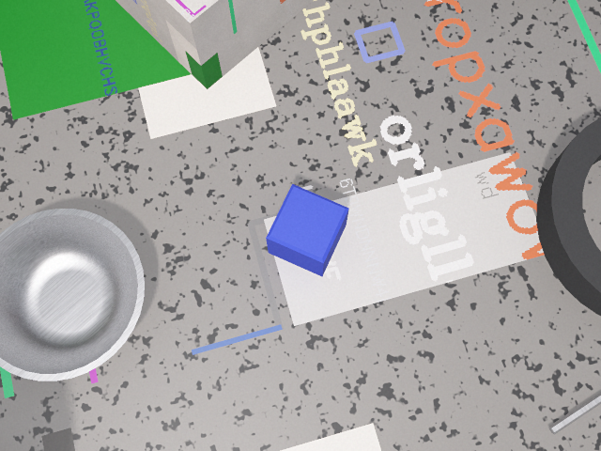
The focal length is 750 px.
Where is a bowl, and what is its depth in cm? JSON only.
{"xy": [66, 293], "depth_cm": 35.5}
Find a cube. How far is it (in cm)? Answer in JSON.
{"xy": [307, 229], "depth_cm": 33.8}
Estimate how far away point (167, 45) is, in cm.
38.8
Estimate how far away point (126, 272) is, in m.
0.349
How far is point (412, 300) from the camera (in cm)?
35.7
